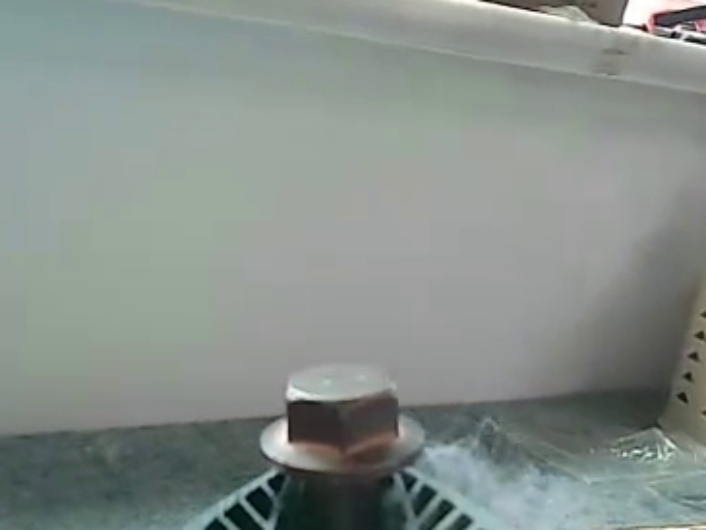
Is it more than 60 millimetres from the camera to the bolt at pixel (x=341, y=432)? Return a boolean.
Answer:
True
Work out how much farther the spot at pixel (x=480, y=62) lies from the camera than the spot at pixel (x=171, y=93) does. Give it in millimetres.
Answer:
Depth difference is 73 millimetres.
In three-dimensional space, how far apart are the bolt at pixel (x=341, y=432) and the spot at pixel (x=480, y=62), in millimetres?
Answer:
roughly 462 millimetres
